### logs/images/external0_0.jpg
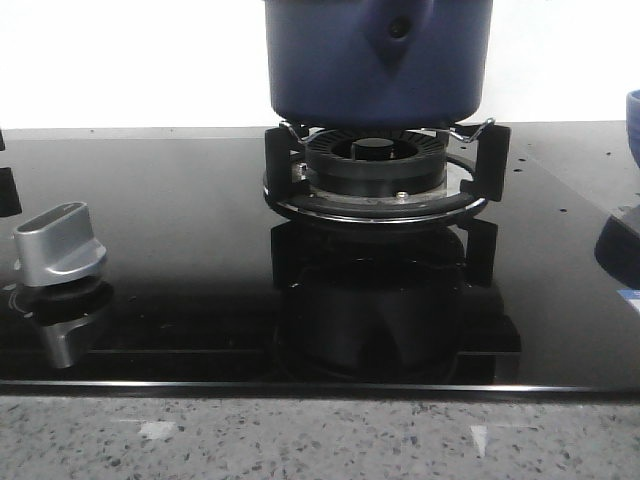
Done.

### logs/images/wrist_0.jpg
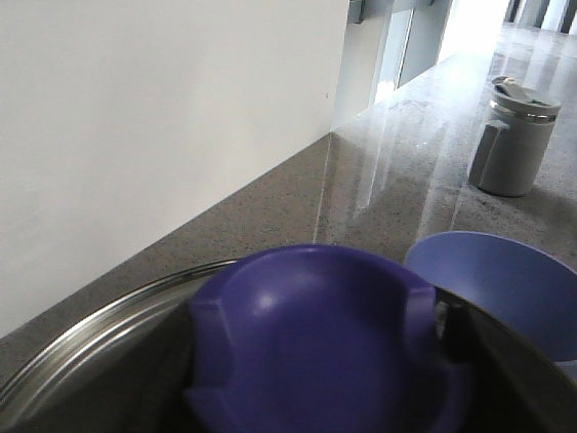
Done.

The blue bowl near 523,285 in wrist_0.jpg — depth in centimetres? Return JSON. {"value_cm": 43.8}
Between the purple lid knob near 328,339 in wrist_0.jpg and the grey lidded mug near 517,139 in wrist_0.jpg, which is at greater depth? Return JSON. {"value": "grey lidded mug"}
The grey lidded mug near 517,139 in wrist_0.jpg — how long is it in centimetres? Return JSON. {"value_cm": 15.0}
